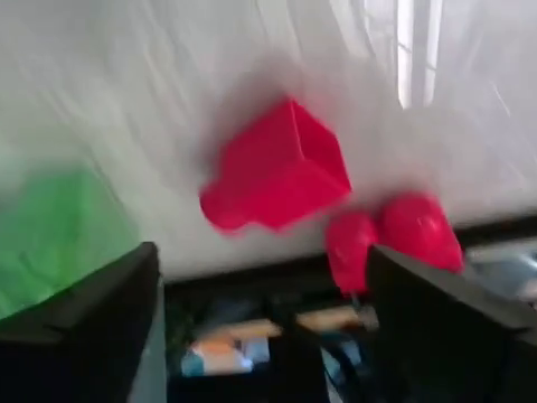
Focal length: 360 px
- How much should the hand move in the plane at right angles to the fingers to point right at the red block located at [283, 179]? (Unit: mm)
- right: 8 millimeters, up: 18 millimeters
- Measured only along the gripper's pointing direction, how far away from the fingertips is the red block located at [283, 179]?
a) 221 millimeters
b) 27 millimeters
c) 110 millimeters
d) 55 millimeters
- b) 27 millimeters
